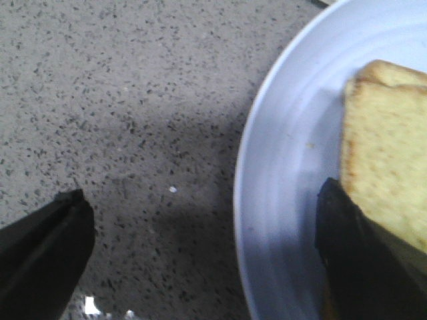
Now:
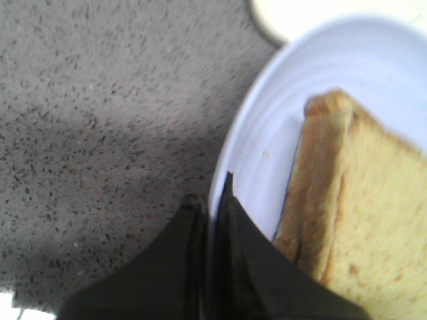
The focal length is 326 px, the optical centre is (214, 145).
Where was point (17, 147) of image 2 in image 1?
[59, 160]
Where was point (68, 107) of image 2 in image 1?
[105, 113]
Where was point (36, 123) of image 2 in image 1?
[75, 134]
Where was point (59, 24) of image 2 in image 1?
[88, 28]
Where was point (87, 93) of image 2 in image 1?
[122, 95]
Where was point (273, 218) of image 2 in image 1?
hidden
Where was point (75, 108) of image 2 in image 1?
[112, 113]
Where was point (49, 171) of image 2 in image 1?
[92, 182]
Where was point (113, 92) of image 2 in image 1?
[149, 91]
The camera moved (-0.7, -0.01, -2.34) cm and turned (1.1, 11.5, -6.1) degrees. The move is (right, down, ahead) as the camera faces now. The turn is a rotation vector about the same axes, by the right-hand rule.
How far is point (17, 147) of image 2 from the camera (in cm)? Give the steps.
In image 1: (59, 160)
Lens distortion: small
Corrected for the turn = (59, 160) rotated by (-1.1, -11.5, 6.1) degrees = (-32, 146)
Shift in x = -32 - 17 = -49 px
Pixels from centre = -32 - 214 = -246 px
Depth = (focal length * move right - pixels from centre * move ahead) / shift = (326 * (-0.7) - (-246) * (-2.34)) / (-49) = (-228.2 - 575.64) / (-49) = -803.84 / (-49) = 16.4 cm
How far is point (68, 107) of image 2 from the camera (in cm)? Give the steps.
In image 1: (105, 113)
Lens distortion: small
Corrected for the turn = (105, 113) rotated by (-1.1, -11.5, 6.1) degrees = (31, 100)
Shift in x = 31 - 68 = -37 px
Pixels from centre = 31 - 214 = -183 px
Depth = (focal length * move right - pixels from centre * move ahead) / shift = (326 * (-0.7) - (-183) * (-2.34)) / (-37) = (-228.2 - 428.22) / (-37) = -656.42 / (-37) = 17.7 cm
